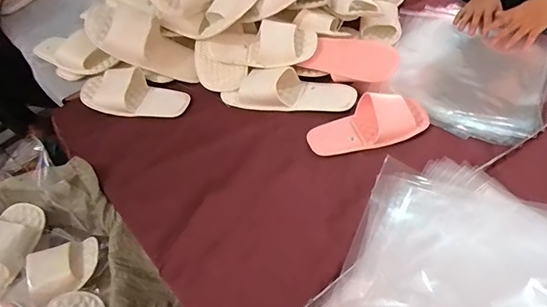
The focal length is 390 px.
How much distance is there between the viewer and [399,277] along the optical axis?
0.53m

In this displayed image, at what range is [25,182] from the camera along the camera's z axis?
76.7 centimetres

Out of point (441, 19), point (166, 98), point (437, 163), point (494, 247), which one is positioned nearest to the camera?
point (494, 247)

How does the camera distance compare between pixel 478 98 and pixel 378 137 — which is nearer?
pixel 378 137

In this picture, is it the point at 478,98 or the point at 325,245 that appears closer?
the point at 325,245

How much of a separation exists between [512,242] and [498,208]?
2.40 inches

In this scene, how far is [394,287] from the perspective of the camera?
1.712ft

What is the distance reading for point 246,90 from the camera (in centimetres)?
84.0

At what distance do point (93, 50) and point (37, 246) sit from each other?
47.8cm

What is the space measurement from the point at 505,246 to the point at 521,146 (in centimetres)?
22.8

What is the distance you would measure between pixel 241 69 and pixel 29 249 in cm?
54.1

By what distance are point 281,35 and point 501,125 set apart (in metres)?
0.48

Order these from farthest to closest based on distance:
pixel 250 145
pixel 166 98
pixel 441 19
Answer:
pixel 441 19 > pixel 166 98 > pixel 250 145

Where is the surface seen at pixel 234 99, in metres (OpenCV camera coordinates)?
(-0.083, -0.113, 0.841)

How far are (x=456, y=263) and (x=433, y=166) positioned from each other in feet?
0.58

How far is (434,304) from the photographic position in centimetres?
50.6

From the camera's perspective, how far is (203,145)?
760 mm

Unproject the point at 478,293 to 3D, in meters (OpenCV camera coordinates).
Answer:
(0.277, 0.190, 0.516)

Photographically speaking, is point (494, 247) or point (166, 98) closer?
point (494, 247)

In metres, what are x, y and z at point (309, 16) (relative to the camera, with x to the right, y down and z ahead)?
(0.081, -0.306, 0.897)

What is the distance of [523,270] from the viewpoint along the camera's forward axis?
1.750ft

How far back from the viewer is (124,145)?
76.0cm

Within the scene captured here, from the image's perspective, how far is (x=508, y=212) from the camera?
601 millimetres
